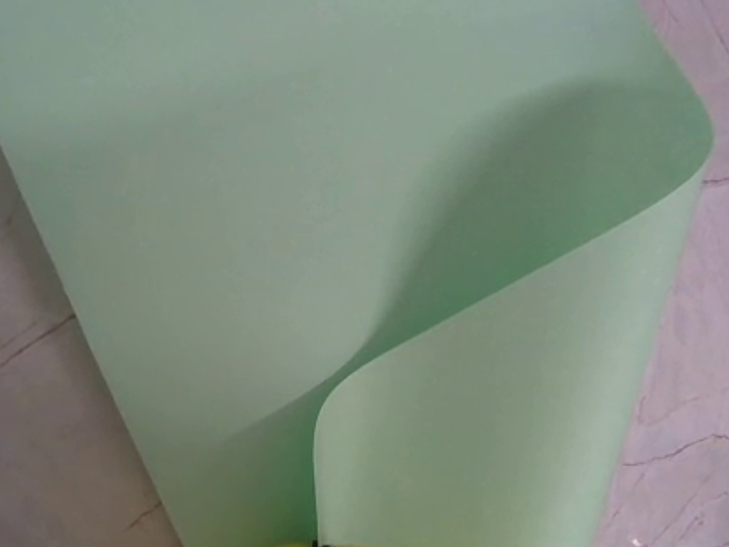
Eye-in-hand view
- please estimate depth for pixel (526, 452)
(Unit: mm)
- 110 millimetres
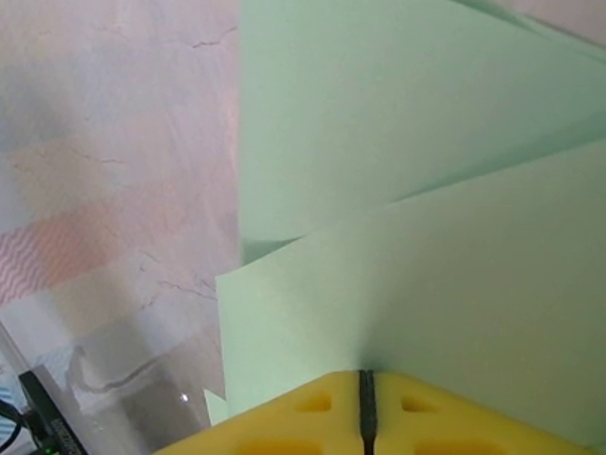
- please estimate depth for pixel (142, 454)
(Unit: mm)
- 267 millimetres
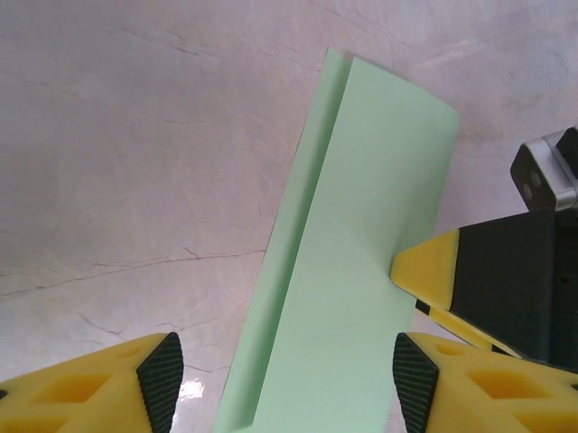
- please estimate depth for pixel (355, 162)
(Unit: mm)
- 196 millimetres
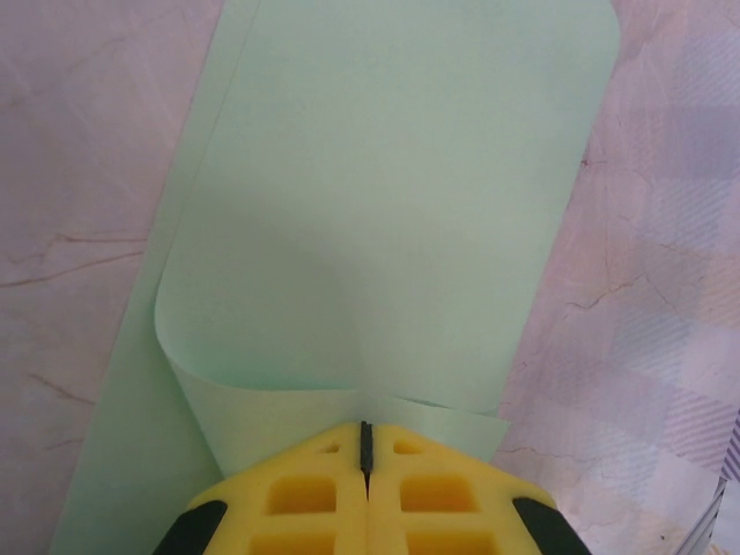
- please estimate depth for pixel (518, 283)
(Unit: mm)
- 123 millimetres
